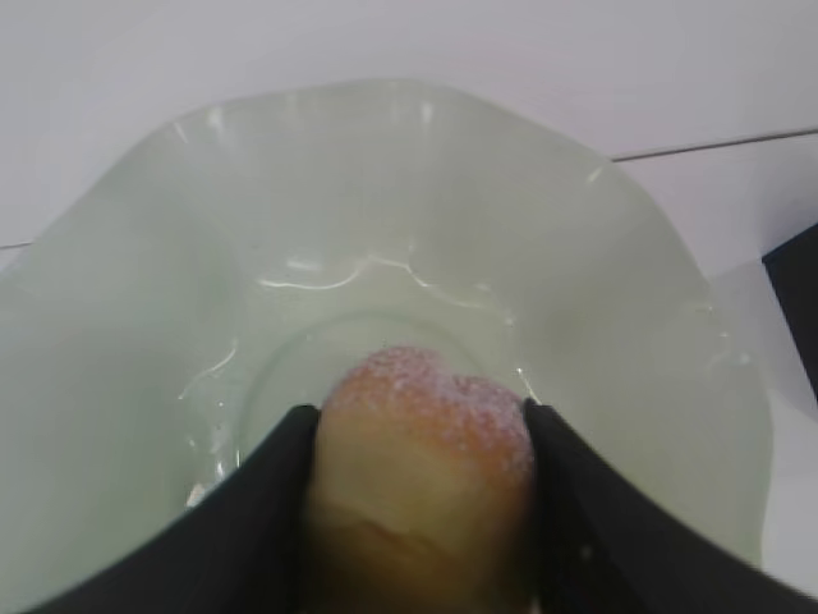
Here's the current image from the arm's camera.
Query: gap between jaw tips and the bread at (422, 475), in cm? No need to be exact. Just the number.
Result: 3
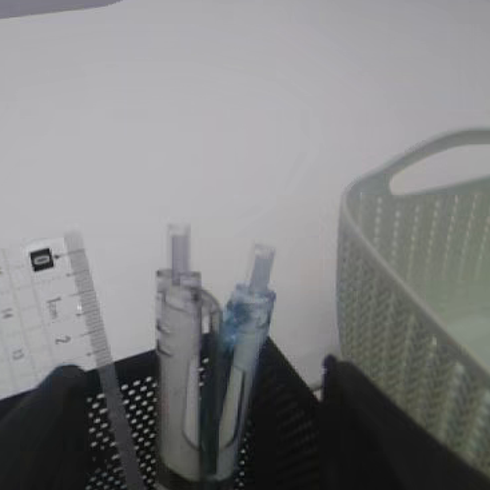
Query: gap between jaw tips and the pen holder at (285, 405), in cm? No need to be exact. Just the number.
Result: 5
